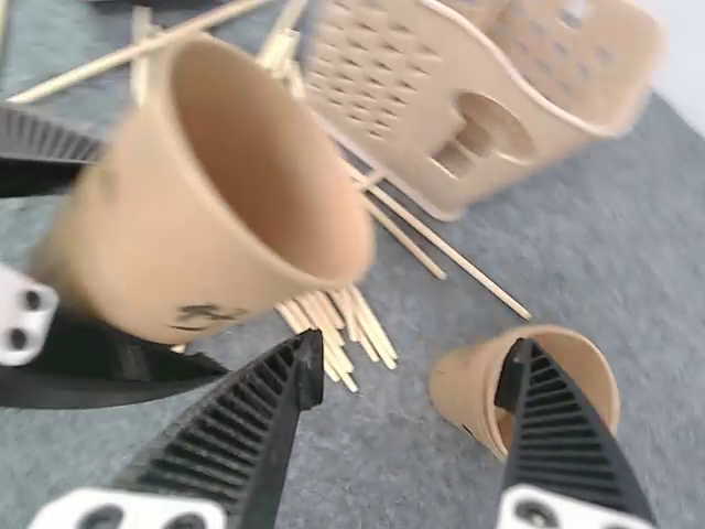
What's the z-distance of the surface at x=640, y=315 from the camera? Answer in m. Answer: 0.395
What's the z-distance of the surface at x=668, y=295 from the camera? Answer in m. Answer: 0.406
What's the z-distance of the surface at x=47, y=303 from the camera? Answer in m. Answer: 0.121
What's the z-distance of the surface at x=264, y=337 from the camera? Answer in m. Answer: 0.314
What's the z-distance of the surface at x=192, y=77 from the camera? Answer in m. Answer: 0.123
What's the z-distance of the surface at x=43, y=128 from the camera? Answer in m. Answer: 0.153
